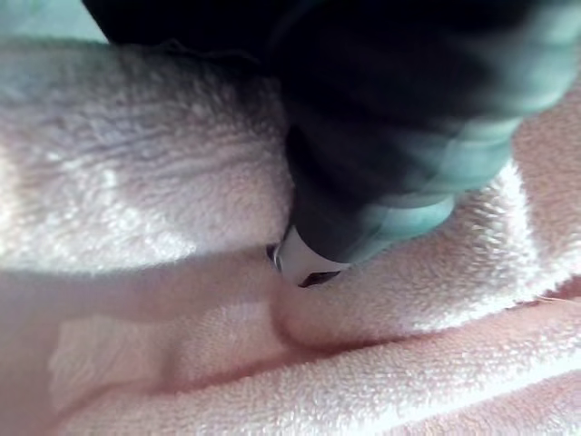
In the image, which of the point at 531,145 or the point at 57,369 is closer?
the point at 531,145

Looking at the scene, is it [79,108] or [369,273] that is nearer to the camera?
[79,108]

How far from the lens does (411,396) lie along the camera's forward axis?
3.14 inches

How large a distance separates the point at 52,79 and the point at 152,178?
30 mm

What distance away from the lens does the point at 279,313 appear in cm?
11.4

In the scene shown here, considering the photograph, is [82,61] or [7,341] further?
[7,341]

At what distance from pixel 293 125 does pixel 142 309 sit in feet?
0.343

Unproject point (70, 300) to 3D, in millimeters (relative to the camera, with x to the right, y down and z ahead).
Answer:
(-94, 31, 114)

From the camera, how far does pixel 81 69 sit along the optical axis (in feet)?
0.212

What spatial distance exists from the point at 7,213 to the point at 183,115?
0.053 m

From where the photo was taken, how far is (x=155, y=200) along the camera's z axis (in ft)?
0.260

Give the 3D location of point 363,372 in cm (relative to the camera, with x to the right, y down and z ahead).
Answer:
(2.1, 4.6, 8.6)

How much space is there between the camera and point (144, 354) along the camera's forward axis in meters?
0.118

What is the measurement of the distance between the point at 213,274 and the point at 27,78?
82 millimetres

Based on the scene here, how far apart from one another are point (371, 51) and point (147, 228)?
7.6cm

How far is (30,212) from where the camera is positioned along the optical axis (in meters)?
0.073

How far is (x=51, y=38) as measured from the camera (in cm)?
6.4

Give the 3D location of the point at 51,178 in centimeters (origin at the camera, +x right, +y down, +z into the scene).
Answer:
(-6.4, -1.2, 7.1)

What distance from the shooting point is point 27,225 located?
74 mm

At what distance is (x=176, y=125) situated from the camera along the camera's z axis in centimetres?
7.2

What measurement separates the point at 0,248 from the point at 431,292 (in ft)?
0.399
